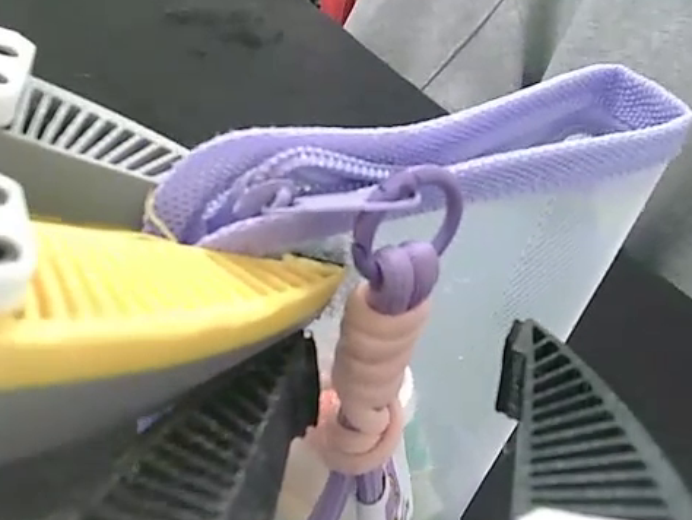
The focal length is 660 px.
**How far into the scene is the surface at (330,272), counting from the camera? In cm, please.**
12.5cm

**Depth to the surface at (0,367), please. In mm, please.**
69mm

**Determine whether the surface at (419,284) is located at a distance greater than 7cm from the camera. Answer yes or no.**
yes

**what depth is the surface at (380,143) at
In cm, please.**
13.3cm

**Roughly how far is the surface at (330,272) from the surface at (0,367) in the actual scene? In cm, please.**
6.5cm

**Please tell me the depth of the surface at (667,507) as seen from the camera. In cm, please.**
8.3cm

